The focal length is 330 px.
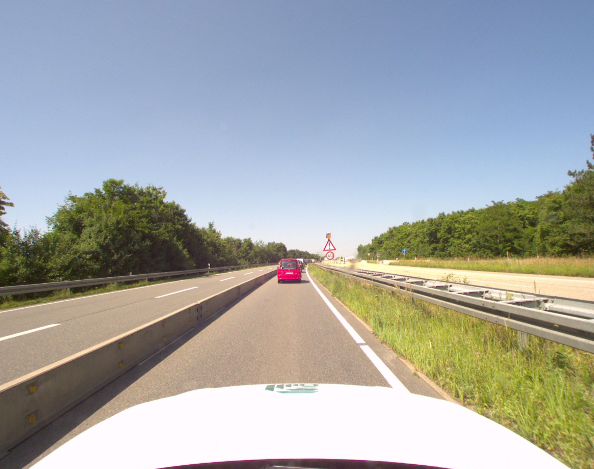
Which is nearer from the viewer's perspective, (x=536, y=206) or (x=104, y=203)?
(x=104, y=203)

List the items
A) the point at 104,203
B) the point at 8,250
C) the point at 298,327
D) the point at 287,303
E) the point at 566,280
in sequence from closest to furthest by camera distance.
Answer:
the point at 298,327
the point at 287,303
the point at 566,280
the point at 8,250
the point at 104,203

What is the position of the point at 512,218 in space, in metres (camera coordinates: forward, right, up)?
(55.61, 35.46, 2.44)

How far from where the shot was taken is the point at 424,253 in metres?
70.4

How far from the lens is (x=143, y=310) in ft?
33.8

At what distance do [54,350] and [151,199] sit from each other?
2854cm

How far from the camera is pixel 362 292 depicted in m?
12.0

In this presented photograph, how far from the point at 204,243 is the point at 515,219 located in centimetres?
4966

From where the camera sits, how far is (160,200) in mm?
30095

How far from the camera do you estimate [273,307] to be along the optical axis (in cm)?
1066

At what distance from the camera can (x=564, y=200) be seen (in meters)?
33.2

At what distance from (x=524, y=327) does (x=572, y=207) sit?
36.9 metres

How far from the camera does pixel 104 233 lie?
22.3 meters

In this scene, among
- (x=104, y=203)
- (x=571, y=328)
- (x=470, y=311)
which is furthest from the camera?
(x=104, y=203)

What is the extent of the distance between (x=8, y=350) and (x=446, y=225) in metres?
68.6

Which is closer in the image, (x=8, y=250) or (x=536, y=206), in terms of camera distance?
(x=8, y=250)

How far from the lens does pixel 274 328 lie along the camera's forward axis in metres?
7.37

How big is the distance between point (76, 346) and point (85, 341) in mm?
414

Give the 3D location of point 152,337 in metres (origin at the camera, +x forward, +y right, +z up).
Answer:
(5.19, -2.38, -1.67)

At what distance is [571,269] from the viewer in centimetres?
1775

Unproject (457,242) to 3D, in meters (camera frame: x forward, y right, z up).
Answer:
(61.91, 29.64, -1.55)

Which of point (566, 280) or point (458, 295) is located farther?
point (566, 280)

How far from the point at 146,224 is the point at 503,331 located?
28233 mm
